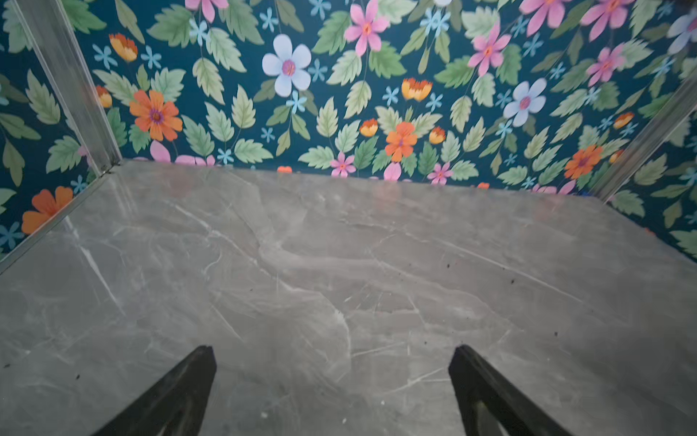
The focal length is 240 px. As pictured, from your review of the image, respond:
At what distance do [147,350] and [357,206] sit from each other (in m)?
0.348

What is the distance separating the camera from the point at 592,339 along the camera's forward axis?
333 mm

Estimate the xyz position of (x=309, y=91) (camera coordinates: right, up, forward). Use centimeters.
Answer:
(-7.8, 22.7, 47.0)

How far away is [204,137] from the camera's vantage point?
484mm

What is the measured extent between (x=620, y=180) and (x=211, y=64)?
0.990 m

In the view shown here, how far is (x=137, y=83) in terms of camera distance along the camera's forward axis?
16.38 inches

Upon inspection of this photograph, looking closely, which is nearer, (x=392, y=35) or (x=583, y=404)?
(x=583, y=404)

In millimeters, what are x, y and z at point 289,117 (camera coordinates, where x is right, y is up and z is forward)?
(-121, 189, 489)

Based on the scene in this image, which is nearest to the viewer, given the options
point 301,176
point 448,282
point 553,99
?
point 448,282

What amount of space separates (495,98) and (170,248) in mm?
650

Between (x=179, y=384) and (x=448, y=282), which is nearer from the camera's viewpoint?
(x=179, y=384)

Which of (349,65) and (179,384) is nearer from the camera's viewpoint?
(179,384)

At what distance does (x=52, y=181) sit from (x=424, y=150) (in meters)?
0.701

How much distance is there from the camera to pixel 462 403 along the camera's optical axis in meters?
0.090

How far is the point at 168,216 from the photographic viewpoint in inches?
14.12

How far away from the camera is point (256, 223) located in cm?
38.2

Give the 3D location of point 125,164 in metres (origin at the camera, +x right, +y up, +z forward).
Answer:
(-0.422, 0.094, 0.438)

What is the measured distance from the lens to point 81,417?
0.180 meters

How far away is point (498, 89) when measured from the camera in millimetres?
526

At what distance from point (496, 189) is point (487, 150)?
93mm

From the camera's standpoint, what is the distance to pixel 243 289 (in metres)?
0.292

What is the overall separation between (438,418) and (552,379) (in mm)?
150

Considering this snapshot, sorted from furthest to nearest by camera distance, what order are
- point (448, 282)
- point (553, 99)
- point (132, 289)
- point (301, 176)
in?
point (553, 99) > point (301, 176) > point (448, 282) > point (132, 289)
